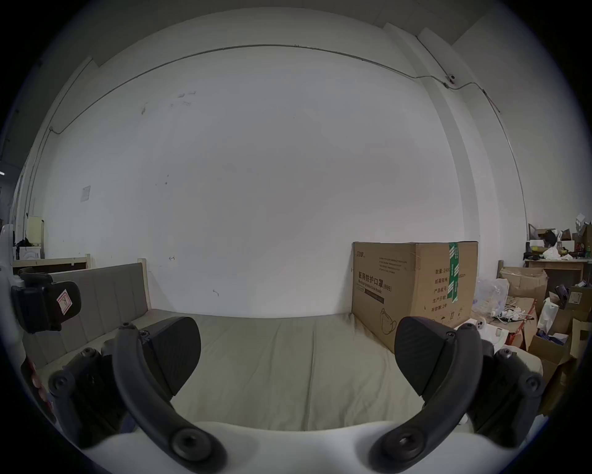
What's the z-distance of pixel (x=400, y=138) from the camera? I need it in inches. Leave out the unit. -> 47.8
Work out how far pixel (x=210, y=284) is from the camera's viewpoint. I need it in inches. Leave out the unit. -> 41.3
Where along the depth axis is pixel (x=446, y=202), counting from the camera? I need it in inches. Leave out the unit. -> 49.1
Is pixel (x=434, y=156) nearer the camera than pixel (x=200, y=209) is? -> No.
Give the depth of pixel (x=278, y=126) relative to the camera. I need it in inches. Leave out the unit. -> 44.4
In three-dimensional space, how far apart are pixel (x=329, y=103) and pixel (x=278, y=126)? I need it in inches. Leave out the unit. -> 19.9
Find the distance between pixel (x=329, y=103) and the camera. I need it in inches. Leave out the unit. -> 46.0
